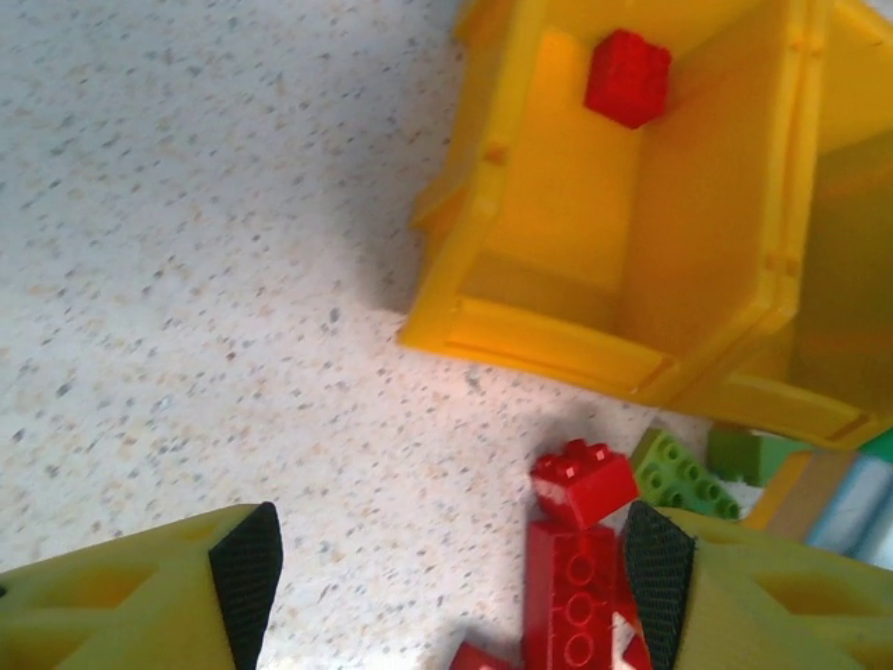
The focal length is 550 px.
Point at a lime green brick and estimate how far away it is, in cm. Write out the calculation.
Location: (740, 454)
Edge pixels: (753, 485), (761, 436)
Apparent size = √((761 − 753)² + (485 − 436)²) = 50 px
Physical size ≈ 2.4 cm
Depth = focal length × physical size ÷ apparent size = 550 × 2.4 ÷ 50 = 26.4 cm
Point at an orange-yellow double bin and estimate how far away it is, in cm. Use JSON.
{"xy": [692, 261], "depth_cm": 23.0}
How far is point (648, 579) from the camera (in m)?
0.087
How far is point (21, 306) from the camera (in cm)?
17.9
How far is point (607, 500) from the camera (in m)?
0.219
